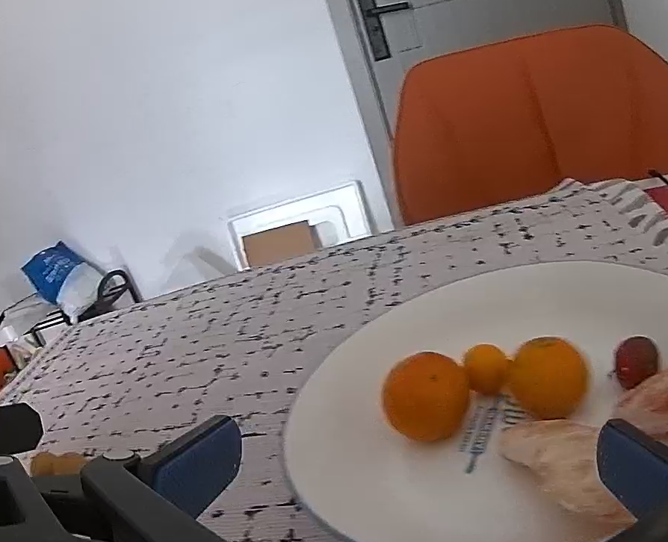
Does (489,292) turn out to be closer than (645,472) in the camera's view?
No

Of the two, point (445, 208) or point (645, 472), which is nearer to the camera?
point (645, 472)

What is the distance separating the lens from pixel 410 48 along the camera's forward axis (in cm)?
159.9

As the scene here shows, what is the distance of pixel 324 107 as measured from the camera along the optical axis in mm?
1713

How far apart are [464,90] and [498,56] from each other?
0.303 feet

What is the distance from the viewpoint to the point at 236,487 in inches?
10.84

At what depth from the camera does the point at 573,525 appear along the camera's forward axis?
16.9cm

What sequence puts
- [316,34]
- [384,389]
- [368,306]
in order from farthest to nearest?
1. [316,34]
2. [368,306]
3. [384,389]

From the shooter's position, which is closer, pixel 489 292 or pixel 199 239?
pixel 489 292

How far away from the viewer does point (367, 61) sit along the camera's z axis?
64.34 inches

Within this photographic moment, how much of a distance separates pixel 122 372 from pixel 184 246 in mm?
1553

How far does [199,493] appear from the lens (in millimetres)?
108

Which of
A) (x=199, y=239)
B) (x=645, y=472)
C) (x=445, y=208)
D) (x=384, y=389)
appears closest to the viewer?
(x=645, y=472)

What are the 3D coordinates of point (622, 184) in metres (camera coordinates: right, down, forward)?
(0.271, -0.085, 0.475)

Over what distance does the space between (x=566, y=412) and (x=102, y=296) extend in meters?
1.931

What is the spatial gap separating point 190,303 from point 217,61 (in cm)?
135.5

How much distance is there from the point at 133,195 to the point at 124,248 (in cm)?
21.3

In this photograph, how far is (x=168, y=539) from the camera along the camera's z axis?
0.065 meters

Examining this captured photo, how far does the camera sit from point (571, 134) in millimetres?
751

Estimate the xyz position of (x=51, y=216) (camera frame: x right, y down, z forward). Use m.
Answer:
(-1.128, -0.220, 2.002)

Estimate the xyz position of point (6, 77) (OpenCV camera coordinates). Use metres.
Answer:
(-1.299, -0.745, 1.805)

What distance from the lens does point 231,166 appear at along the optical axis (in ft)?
6.010

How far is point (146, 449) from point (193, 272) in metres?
1.525
